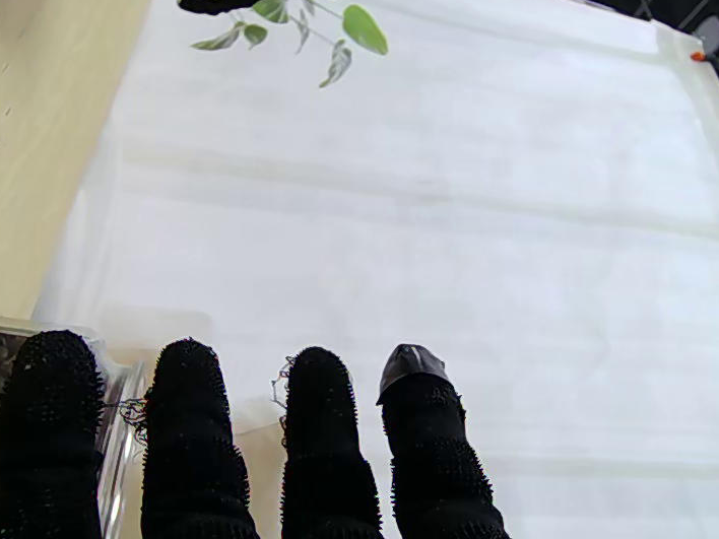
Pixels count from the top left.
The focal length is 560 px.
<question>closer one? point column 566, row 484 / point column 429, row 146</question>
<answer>point column 566, row 484</answer>
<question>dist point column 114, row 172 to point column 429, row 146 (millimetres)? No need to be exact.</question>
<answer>448 millimetres</answer>
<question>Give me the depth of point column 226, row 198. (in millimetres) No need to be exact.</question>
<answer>711 millimetres</answer>
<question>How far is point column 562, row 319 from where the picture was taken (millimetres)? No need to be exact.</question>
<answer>729 millimetres</answer>
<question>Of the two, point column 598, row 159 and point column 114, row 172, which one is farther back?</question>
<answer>point column 598, row 159</answer>
